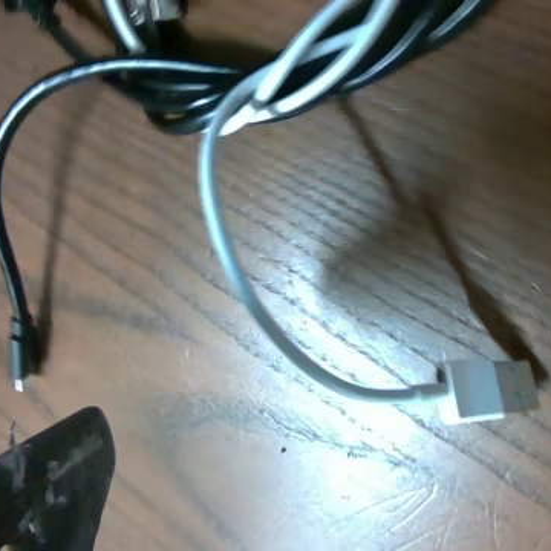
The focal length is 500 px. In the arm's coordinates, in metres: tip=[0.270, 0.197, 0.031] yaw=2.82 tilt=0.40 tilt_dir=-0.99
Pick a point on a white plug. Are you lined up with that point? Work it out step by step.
White plug: at (492, 387)
Going straight down, the gripper lands at: (394, 374)
Error right in the image ~ 0.026 m
Error up in the image ~ 0.004 m
Image right, in the arm's axes = (cos(yaw), sin(yaw)) = (cos(2.82), sin(2.82)) = (-0.949, 0.316)
Image up, in the arm's axes = (-sin(yaw), cos(yaw)) = (-0.316, -0.949)
Move = error right * image right + error up * image up = 0.026 * (-0.949, 0.316) + 0.004 * (-0.316, -0.949) = (-0.026, 0.004) m
Goal = tip + move = (0.270, 0.197) + (-0.026, 0.004) = (0.244, 0.201) m
Length of the move = sqrt((-0.026)**2 + 0.004**2) = 0.026 m
Lined up (within 0.02 m)? 0.026 >= 0.02, so no
